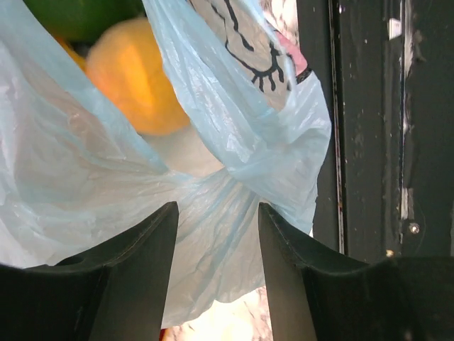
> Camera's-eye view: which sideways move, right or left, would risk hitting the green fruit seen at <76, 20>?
Left.
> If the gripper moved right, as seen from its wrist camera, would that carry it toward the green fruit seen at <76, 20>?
No.
